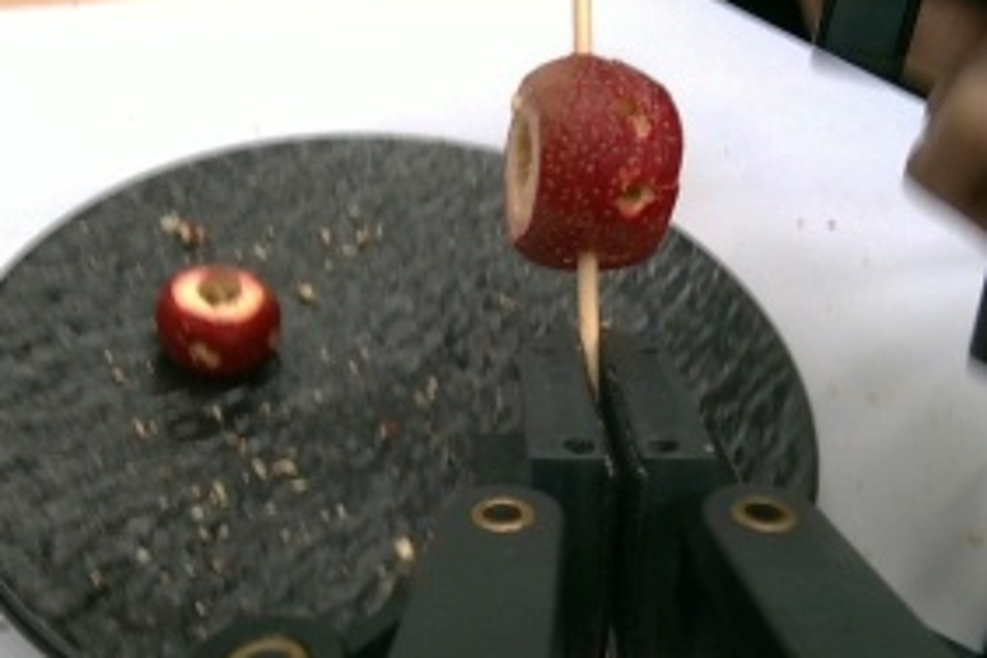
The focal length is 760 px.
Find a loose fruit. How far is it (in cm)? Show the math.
Pixel: (218, 316)
Opposite edges: (159, 322), (278, 322)
Apparent span = 278 - 159 = 119 px
True span ≈ 2.8 cm
Distance = focal length · true span / apparent span = 760 · 2.8 / 119 = 17.9 cm
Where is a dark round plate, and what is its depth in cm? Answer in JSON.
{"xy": [85, 509], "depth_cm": 15.1}
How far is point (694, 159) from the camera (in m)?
0.350
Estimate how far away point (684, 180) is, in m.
0.333
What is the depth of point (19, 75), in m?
0.306
